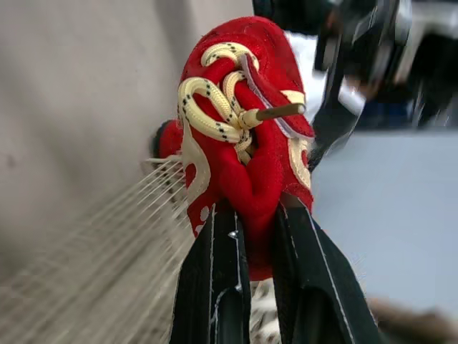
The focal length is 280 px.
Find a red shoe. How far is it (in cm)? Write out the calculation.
Location: (250, 44)
Edges: (182, 155), (307, 143)
Size in the image = sqrt((307 - 182)**2 + (155 - 143)**2) = 126 px
True size ~ 4.7 cm
Depth = focal length * true size / size in the image = 280 * 4.7 / 126 = 10.4 cm
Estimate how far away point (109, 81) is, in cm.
27.4
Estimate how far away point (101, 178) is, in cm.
26.9
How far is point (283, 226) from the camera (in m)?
0.070
